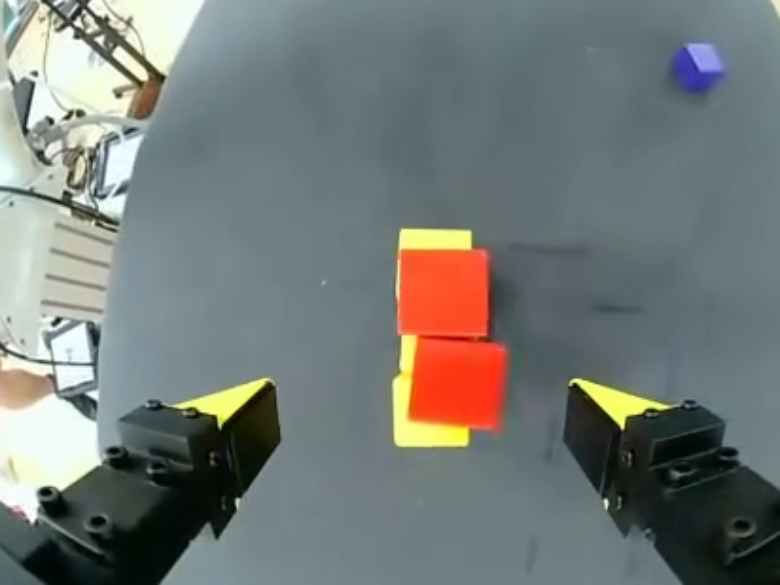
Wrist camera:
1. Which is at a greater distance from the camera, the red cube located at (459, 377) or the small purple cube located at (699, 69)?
the small purple cube
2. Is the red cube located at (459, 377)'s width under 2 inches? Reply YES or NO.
YES
